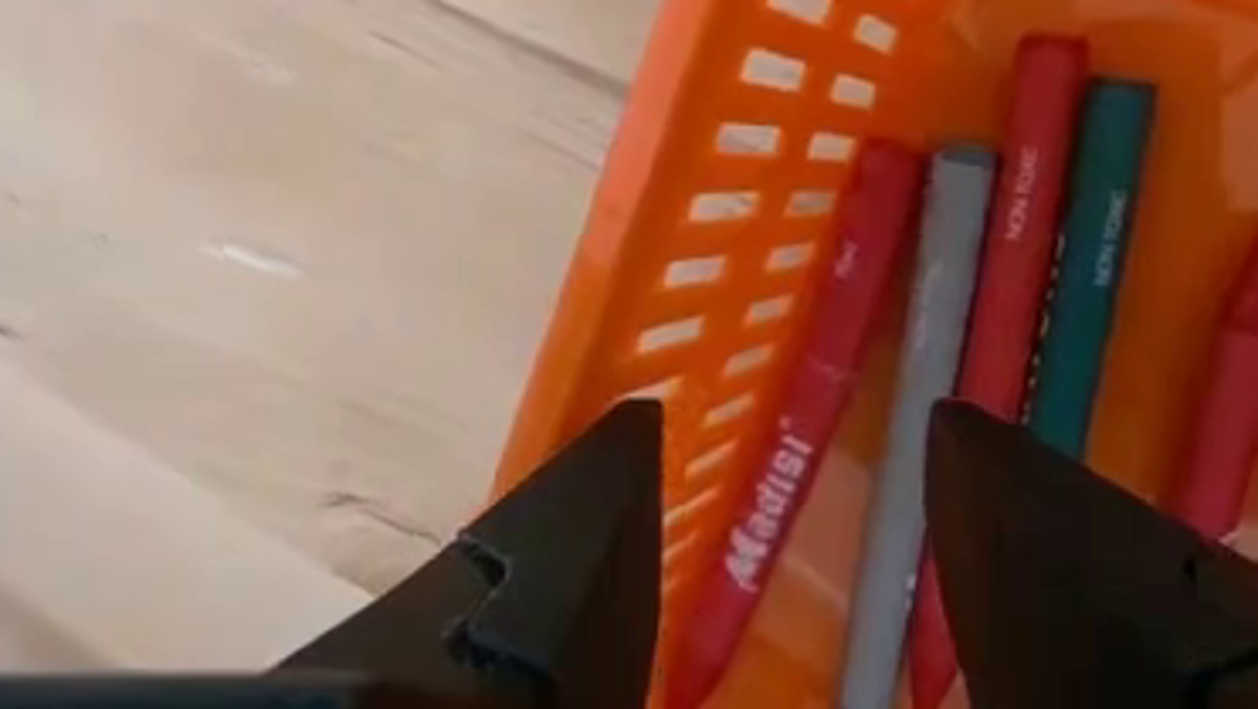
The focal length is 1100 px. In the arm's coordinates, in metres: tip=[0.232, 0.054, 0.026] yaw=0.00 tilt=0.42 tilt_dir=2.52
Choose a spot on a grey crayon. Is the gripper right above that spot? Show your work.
Grey crayon: pixel (964, 164)
Where the gripper would land: (881, 369)
Offset right in the picture ≈ 0.010 m
Offset up in the picture ≈ 0.027 m
Picture right, in the arm's axes = (cos(yaw), sin(yaw)) = (cos(0.00), sin(0.00)) = (1.000, 0.000)
Picture up, in the arm's axes = (-sin(yaw), cos(yaw)) = (0.000, 1.000)
Move = offset right × picture right + offset up × picture up = 0.010 × (1.000, 0.000) + 0.027 × (0.000, 1.000) = (0.010, 0.027) m
Goal = tip + move = (0.232, 0.054) + (0.010, 0.027) = (0.242, 0.081) m
Distance to move = √(0.010² + 0.027²) = 0.029 m
Lined up (within 0.02 m)? 0.029 ≥ 0.02, so no
